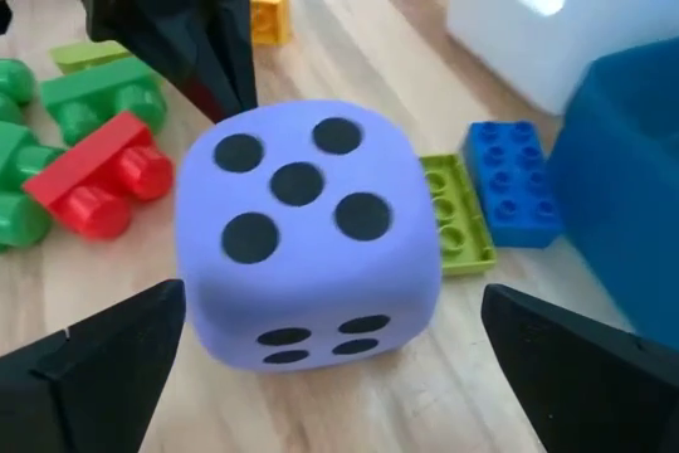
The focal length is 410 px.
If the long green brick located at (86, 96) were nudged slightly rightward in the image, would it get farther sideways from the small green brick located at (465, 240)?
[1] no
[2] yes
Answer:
1
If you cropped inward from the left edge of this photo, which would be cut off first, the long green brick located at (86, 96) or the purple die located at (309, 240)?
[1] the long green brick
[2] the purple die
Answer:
1
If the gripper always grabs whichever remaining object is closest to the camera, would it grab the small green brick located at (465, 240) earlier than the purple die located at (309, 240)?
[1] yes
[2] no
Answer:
2
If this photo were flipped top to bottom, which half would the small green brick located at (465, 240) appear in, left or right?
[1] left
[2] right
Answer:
2
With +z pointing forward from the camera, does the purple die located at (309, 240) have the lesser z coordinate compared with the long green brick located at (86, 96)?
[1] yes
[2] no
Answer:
1
